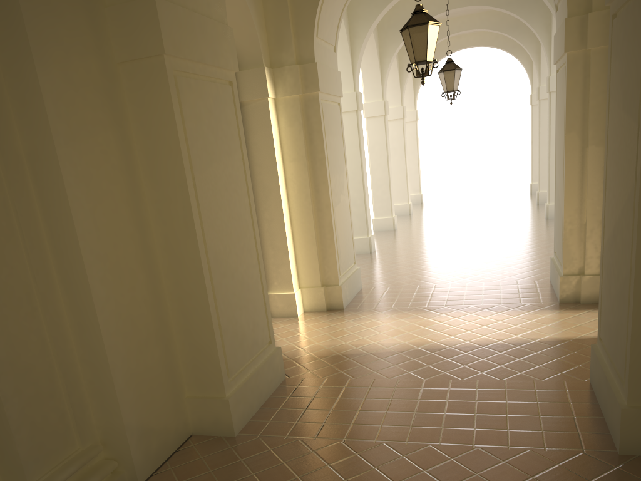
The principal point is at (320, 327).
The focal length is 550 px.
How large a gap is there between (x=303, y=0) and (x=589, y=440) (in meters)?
7.37

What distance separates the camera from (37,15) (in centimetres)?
389

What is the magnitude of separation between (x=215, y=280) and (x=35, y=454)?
2.18 meters

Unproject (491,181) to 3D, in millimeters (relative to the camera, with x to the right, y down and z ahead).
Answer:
(10049, -8637, 32293)

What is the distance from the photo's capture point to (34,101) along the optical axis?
3956 mm

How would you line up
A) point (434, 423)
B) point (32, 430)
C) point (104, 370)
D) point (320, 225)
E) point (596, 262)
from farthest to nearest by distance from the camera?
point (320, 225) → point (596, 262) → point (434, 423) → point (104, 370) → point (32, 430)

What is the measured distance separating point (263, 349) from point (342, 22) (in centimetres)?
956

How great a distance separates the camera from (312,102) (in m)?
8.73

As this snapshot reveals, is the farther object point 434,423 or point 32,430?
point 434,423

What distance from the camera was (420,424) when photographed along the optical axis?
5.39 meters

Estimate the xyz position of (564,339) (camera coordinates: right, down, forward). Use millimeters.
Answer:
(3154, 152, 7091)

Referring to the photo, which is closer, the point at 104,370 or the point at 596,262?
the point at 104,370

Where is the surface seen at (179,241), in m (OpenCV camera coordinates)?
(-1.31, -0.81, 5.11)

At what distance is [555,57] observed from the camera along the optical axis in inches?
337

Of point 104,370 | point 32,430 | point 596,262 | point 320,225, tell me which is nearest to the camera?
point 32,430

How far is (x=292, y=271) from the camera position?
940 centimetres

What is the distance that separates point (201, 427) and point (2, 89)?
3413mm

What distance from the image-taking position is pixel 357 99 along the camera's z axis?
44.2ft

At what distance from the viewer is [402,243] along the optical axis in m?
15.5

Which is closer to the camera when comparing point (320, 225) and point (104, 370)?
point (104, 370)

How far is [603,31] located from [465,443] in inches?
236

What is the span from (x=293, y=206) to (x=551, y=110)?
10.4 metres

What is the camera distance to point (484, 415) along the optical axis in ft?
17.8
